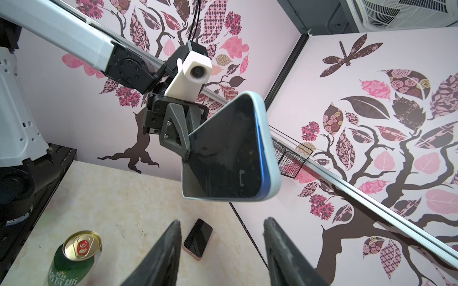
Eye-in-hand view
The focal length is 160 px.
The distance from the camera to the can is 26.5 centimetres.
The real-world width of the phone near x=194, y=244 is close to 7.0 centimetres.
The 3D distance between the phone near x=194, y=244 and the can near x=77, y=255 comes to 34.1 centimetres.
